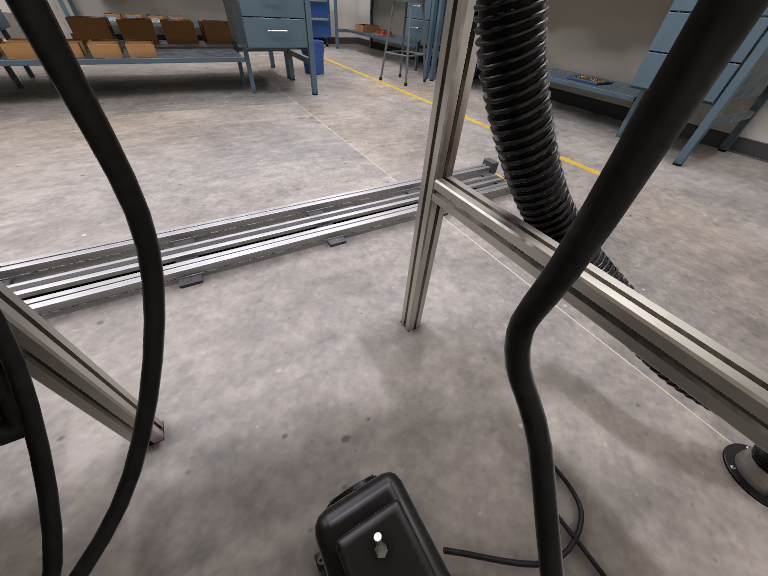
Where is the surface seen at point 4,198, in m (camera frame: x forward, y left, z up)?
(1.119, 1.424, 0.336)

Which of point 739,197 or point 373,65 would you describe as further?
point 373,65

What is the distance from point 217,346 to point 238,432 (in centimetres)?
22.5

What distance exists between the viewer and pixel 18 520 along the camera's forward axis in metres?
0.464

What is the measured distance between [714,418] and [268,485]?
92.2cm

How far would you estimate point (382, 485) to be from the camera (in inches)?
16.00

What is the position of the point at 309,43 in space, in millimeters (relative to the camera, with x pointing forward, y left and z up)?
(2263, 565, 1855)

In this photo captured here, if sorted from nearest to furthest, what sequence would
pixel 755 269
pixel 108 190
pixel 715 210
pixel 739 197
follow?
pixel 755 269, pixel 108 190, pixel 715 210, pixel 739 197

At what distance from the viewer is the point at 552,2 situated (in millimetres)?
2600

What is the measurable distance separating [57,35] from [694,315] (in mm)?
1269

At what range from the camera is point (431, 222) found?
1.797ft

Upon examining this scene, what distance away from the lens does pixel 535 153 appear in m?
0.365

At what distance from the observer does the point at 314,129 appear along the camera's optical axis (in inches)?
73.68

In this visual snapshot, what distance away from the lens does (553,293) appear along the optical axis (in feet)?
0.308

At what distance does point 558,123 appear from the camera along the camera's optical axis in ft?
7.436

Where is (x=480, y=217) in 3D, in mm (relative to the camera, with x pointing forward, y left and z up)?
(426, -138, 101)

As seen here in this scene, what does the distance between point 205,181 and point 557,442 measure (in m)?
1.534

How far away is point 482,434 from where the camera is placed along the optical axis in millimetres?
593

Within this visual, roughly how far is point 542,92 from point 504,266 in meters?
0.710

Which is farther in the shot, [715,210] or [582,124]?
[582,124]

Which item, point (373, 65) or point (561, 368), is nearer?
point (561, 368)

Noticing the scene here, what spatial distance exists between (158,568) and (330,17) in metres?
6.680

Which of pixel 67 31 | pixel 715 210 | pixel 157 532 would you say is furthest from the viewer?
pixel 67 31
